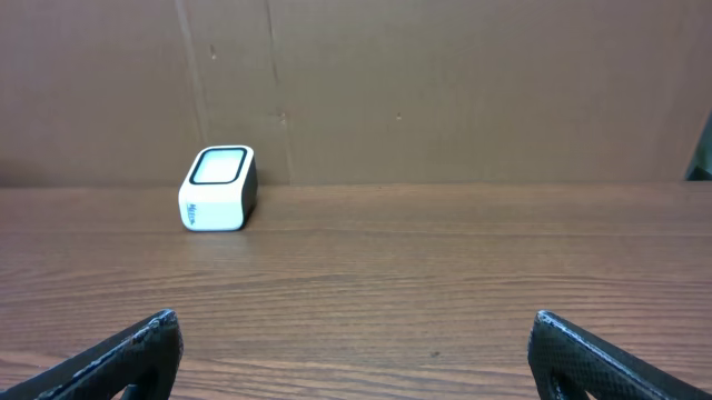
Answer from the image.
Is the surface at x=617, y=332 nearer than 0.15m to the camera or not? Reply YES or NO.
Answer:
NO
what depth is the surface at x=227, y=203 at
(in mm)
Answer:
496mm
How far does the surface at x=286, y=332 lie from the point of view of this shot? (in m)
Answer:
0.338m
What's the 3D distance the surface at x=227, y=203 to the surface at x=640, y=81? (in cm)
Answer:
64.5cm
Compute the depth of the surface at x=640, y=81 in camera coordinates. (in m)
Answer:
0.550m
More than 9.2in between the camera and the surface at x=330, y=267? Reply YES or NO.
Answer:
YES
